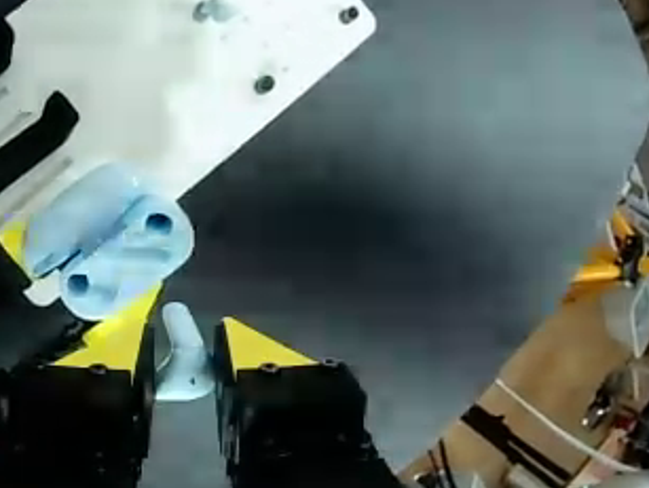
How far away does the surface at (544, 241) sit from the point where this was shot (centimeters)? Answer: 40.5 centimeters
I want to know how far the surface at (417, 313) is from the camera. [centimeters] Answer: 35.2 centimeters
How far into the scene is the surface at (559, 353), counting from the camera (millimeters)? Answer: 1586 millimeters
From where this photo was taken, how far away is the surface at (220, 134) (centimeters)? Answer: 26.1 centimeters
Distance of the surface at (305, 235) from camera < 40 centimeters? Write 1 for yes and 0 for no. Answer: 1
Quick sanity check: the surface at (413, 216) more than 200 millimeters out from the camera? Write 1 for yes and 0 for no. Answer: 1
